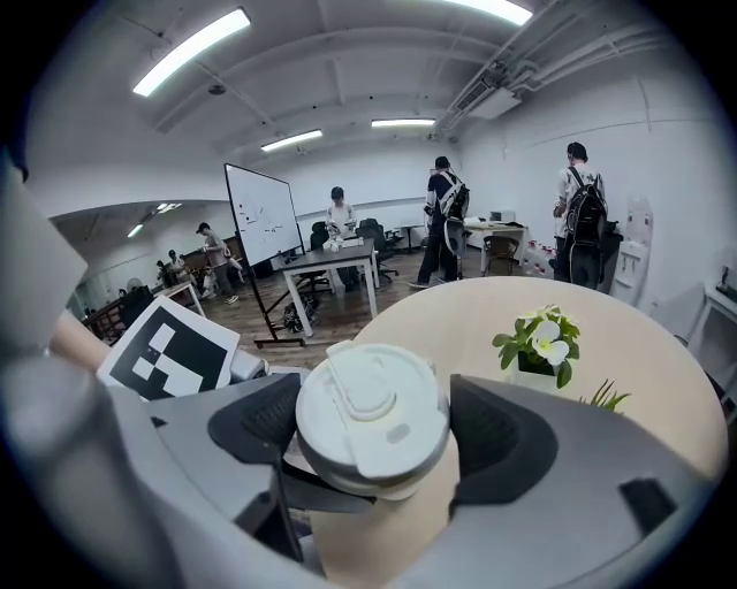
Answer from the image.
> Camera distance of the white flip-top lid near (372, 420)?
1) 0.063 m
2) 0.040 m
1) 0.063 m
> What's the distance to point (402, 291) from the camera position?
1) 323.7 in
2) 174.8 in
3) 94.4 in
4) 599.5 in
3) 94.4 in
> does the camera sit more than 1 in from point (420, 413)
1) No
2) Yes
2) Yes
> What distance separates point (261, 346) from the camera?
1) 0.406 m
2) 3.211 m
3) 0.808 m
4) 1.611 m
4) 1.611 m
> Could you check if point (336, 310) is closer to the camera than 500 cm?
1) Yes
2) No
1) Yes
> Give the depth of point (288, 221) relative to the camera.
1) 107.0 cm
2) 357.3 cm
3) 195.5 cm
3) 195.5 cm
